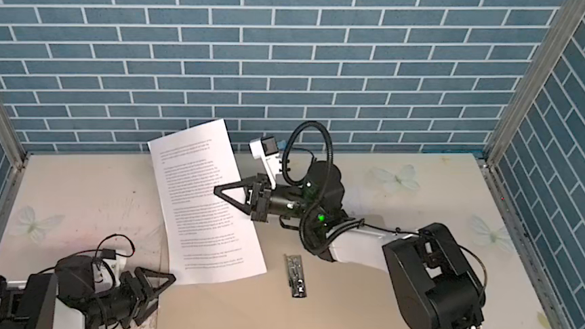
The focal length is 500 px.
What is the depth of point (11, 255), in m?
1.06
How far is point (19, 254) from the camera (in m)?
1.06
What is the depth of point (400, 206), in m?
1.15
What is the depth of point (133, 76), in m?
1.10
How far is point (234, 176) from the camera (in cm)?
91.0
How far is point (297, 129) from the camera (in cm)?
83.6
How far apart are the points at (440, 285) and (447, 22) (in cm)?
62.0
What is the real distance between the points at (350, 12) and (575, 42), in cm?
45.2
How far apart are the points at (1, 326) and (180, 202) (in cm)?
48.1
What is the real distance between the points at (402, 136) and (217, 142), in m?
0.57
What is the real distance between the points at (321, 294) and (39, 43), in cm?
77.4
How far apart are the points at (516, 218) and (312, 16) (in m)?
0.69
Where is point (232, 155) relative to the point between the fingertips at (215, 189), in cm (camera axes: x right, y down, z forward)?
3.1, -6.1, -1.9
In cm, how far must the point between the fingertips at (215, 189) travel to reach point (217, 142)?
8.6
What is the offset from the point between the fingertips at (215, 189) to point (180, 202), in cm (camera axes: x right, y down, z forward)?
-7.0, 2.4, 5.0
